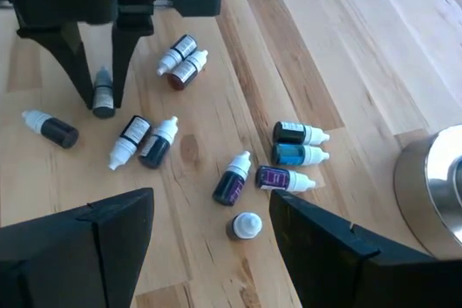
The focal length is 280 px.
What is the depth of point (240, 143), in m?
0.256
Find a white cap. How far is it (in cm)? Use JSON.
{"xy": [247, 224], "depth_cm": 19.4}
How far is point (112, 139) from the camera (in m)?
0.246
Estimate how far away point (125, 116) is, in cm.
25.5
